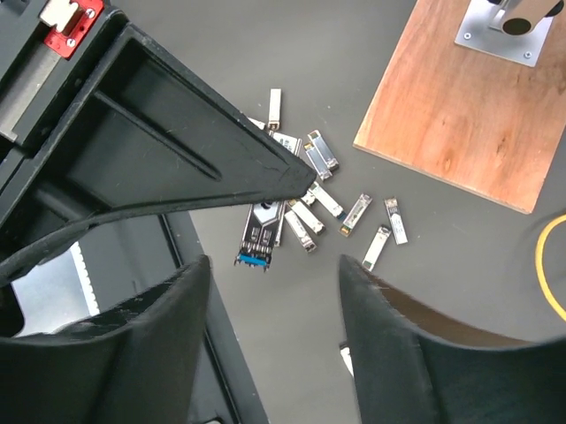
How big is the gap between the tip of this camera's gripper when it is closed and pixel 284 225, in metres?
0.29

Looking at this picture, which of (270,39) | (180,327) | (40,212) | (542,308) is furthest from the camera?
(270,39)

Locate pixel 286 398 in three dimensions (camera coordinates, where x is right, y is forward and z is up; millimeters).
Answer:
(5, 406, -217)

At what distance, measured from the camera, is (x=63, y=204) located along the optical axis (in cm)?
11.4

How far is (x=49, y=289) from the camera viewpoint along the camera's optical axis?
1.522ft

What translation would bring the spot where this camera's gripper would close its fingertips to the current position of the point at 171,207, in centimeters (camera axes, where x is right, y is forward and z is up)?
(-3.6, -2.5, 2.3)

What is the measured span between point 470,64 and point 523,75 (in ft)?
0.21

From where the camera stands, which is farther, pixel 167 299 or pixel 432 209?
pixel 432 209

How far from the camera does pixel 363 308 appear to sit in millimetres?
110

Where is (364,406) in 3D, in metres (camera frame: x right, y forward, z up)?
(0.025, 0.106, -0.059)

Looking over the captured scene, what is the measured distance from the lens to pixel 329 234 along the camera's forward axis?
428mm

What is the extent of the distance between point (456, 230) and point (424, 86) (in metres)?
0.18

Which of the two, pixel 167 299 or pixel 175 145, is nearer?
pixel 167 299

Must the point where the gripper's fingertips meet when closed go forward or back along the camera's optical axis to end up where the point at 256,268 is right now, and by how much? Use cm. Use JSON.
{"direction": "forward", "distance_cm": 29.3}

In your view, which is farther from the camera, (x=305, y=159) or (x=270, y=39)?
(x=270, y=39)

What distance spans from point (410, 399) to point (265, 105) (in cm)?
43.6

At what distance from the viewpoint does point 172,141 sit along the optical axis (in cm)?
12.2

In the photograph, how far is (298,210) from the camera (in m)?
0.43

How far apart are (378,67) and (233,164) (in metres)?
0.40

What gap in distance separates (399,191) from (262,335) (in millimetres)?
243

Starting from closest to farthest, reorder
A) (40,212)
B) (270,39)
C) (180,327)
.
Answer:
(180,327) → (40,212) → (270,39)

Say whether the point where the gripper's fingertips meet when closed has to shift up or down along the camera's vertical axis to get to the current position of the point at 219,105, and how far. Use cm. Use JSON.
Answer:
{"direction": "up", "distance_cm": 5.8}

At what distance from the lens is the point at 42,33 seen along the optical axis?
98mm

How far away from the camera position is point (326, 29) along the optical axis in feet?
1.54

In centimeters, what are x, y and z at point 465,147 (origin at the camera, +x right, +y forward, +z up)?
(22.0, 41.5, 8.2)

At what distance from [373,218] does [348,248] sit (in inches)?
1.91

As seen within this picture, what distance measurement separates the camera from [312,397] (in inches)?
15.87
